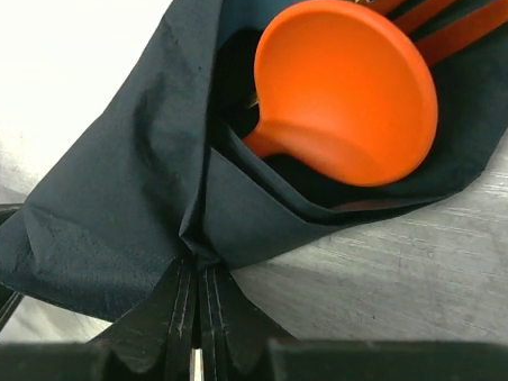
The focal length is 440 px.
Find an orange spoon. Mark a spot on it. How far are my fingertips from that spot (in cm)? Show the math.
Where the fingertips would meet: pixel (191, 264), depth ≈ 14.9 cm
Orange spoon: pixel (348, 97), depth ≈ 8.6 cm
Ahead = object depth - fingertip depth = 8.6 - 14.9 = -6.3 cm
Right of the fingertips ≈ 3.2 cm
Down from the fingertips ≈ -4.0 cm
Total distance = sqrt(ahead^2 + right^2 + down^2) = sqrt((-6.3)^2 + 3.2^2 + (-4.0)^2) = 8.1 cm
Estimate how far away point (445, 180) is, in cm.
9.0
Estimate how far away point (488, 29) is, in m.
0.08
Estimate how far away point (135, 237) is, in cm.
14.7
